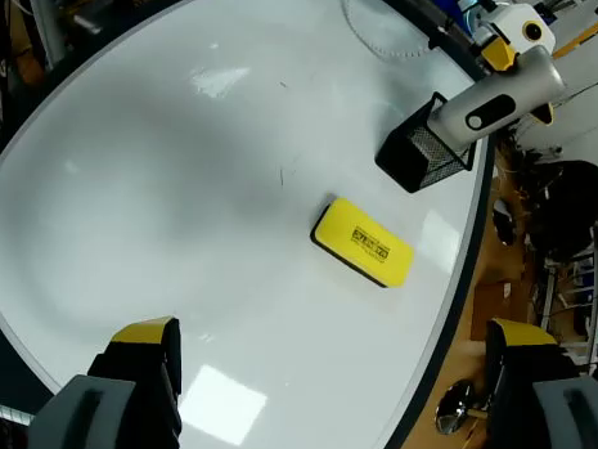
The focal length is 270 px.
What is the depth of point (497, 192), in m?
1.844
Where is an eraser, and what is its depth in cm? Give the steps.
Location: (362, 242)
Opposite edges: (350, 267), (379, 224)
Size in the image = √((379 − 350)² + (267 − 224)²) = 52 px
Real size ≈ 5.5 cm
Distance from the camera = focal length × real size ÷ size in the image = 270 × 5.5 ÷ 52 = 28.6 cm
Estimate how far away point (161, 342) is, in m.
0.066
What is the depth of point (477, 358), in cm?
133.3
